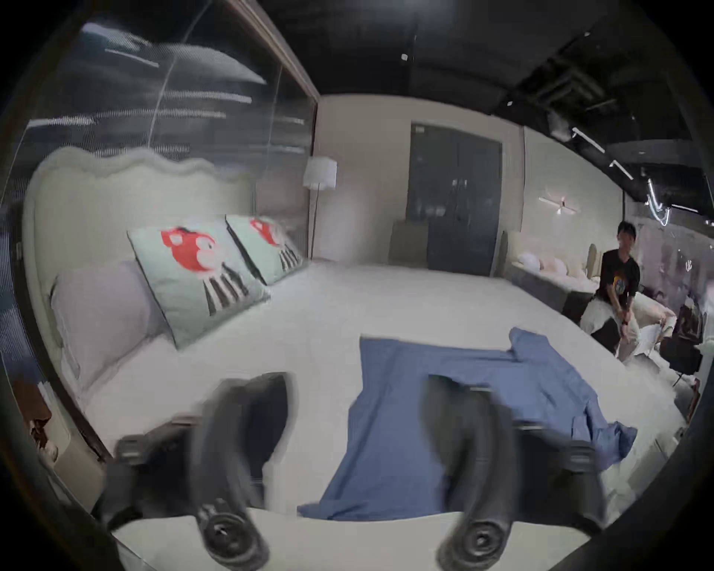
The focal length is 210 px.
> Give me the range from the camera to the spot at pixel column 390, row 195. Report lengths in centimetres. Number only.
272.8
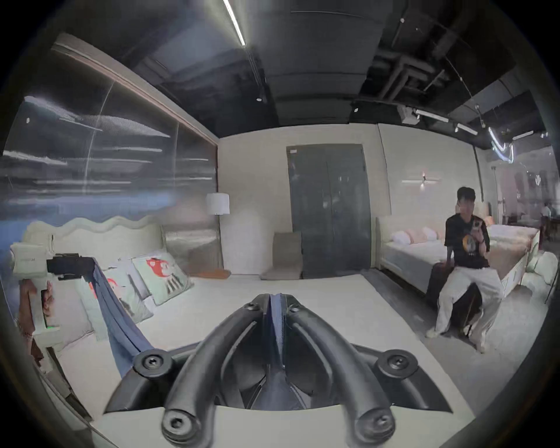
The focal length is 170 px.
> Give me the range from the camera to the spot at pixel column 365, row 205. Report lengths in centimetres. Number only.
272.4
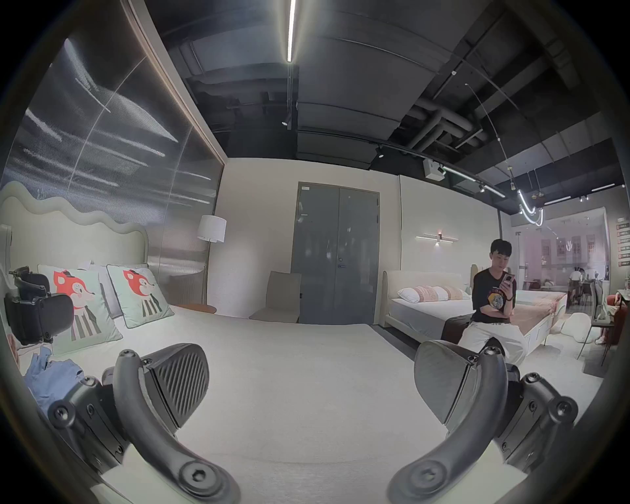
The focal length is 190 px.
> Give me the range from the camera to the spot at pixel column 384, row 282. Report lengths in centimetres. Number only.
293.9
